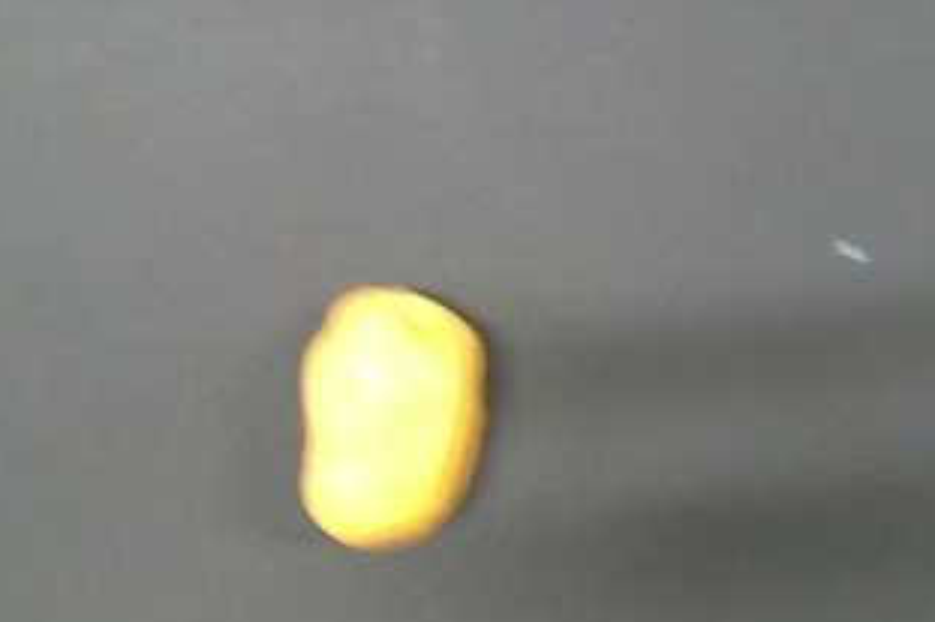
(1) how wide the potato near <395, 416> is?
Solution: 2.7 in
